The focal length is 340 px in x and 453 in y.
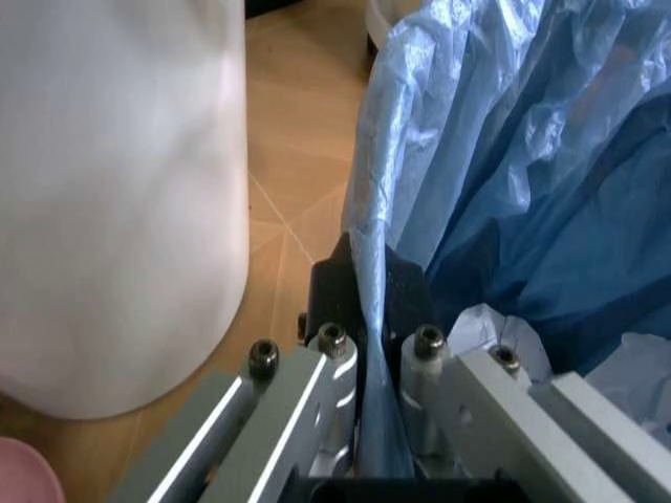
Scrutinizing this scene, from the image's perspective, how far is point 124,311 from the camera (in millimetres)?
280

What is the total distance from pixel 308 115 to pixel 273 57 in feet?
0.530

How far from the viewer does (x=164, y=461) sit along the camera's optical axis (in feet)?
0.205

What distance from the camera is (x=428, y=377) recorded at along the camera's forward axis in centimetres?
8.7

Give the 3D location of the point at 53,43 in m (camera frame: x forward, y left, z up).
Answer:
(0.156, 0.129, 0.072)

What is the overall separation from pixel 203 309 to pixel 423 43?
0.316 metres

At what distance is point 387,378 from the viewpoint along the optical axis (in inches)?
3.93

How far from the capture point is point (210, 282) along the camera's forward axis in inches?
13.96

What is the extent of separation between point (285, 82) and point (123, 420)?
0.557 meters

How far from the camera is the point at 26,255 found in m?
0.209

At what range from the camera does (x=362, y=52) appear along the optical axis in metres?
0.831

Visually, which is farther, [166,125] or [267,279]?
[267,279]

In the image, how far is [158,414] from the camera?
402mm

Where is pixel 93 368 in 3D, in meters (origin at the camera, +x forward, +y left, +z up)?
(0.309, 0.219, -0.079)

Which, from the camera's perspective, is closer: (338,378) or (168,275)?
(338,378)

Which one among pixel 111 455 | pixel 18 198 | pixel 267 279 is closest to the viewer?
pixel 18 198

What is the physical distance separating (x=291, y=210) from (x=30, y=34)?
43.6cm

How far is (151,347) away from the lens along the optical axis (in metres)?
0.330

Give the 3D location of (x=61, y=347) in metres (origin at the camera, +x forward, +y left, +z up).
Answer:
(0.275, 0.222, -0.058)

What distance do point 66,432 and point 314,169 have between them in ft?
1.483

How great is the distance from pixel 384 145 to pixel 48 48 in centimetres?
16.0

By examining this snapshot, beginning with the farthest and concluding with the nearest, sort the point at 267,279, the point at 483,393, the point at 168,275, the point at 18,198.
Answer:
1. the point at 267,279
2. the point at 168,275
3. the point at 18,198
4. the point at 483,393
